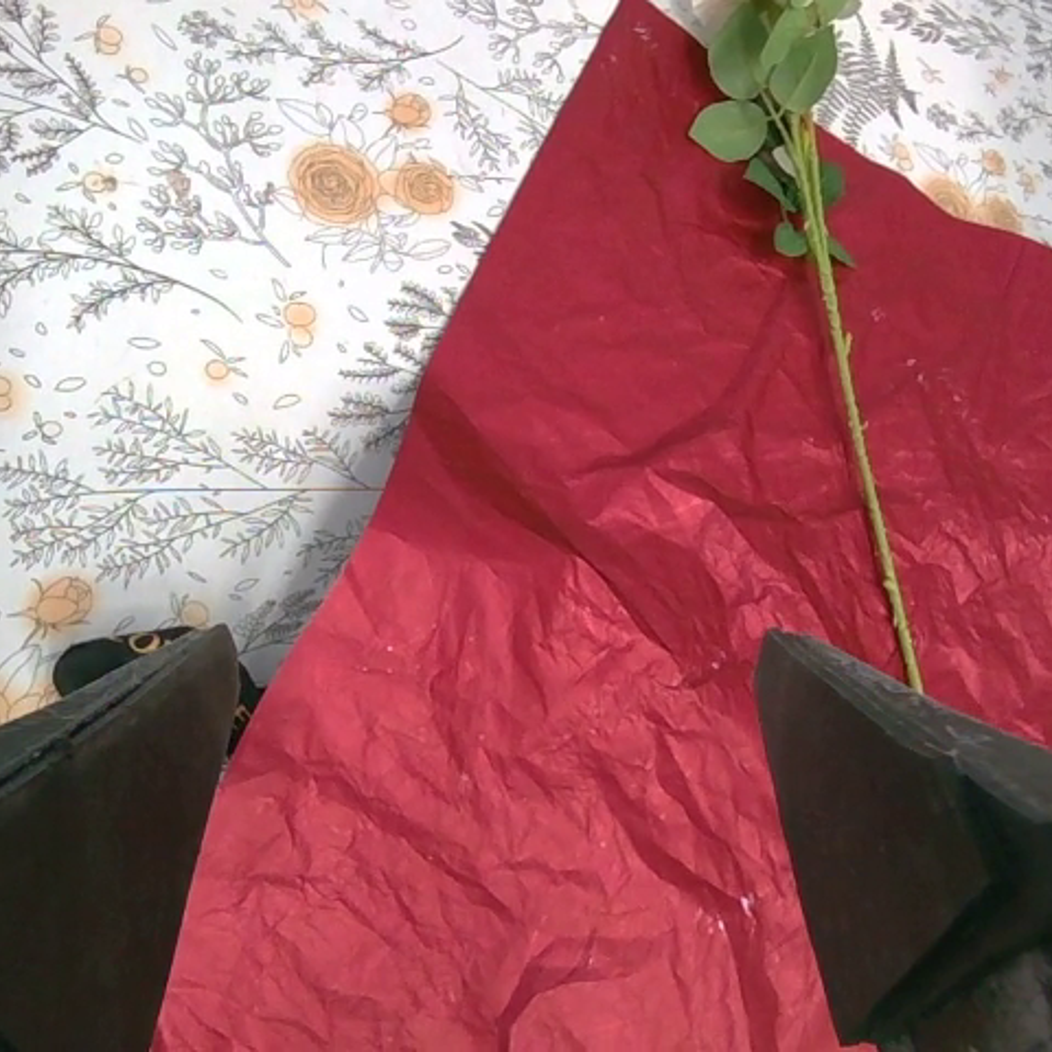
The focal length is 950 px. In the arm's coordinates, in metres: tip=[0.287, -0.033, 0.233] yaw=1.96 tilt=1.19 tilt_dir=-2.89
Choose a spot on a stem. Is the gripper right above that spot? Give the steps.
Stem: at (803, 141)
Spot straight below the gripper: (309, 742)
Error right in the picture: about 0.229 m
Error up in the picture: about 0.308 m
Picture right, in the arm's axes = (cos(yaw), sin(yaw)) = (cos(1.96), sin(1.96)) = (-0.379, 0.925)
Picture up, in the arm's axes = (-sin(yaw), cos(yaw)) = (-0.925, -0.379)
Move = error right * picture right + error up * picture up = 0.229 * (-0.379, 0.925) + 0.308 * (-0.925, -0.379) = (-0.372, 0.095) m
New position = tip + move = (0.287, -0.033) + (-0.372, 0.095) = (-0.085, 0.062) m
Length of the move = sqrt((-0.372)^2 + 0.095^2) = 0.384 m
Lined up (within 0.02 m)? 0.384 >= 0.02, so no
